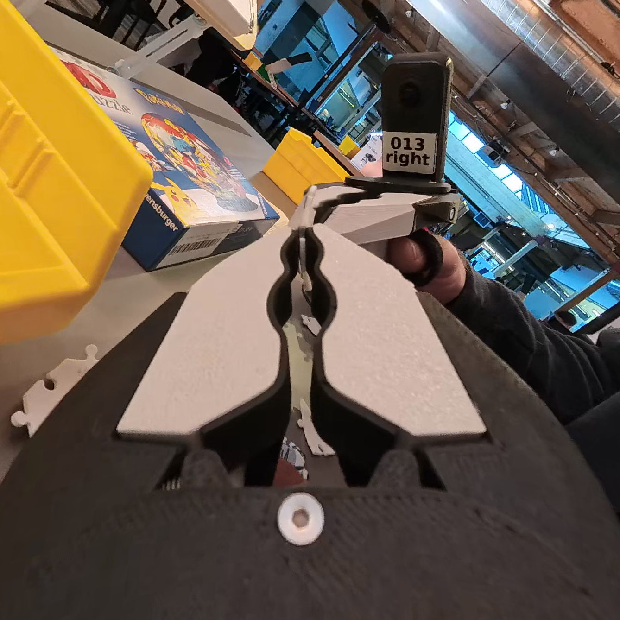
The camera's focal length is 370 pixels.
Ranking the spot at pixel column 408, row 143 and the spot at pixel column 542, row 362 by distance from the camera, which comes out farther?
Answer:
The spot at pixel column 542, row 362.
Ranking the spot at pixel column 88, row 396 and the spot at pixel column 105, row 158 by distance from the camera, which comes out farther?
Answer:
The spot at pixel column 105, row 158.
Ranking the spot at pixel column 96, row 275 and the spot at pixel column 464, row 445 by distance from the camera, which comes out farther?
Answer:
The spot at pixel column 96, row 275.
